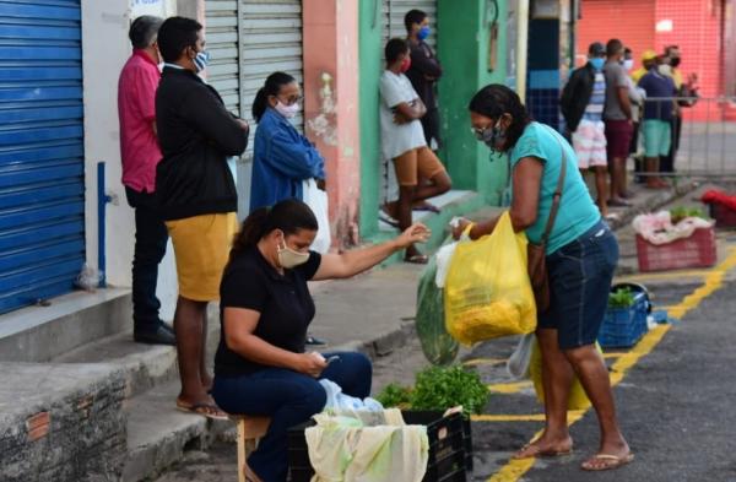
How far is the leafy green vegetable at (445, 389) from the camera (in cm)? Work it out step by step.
Edges: (413, 385), (489, 391)
Real size ≈ 35.4 cm
Apparent size = √((489 - 413)² + (391 - 385)²) = 76 px
Focal length ≈ 1620 px
Distance from the camera = focal length × real size / apparent size = 1620 × 35.4 / 76 = 754.6 cm
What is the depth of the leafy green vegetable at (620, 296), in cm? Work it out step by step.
Edges: (609, 296), (634, 296)
Real size ≈ 16.2 cm
Apparent size = 634 - 609 = 25 px
Distance from the camera = focal length × real size / apparent size = 1620 × 16.2 / 25 = 1049.8 cm
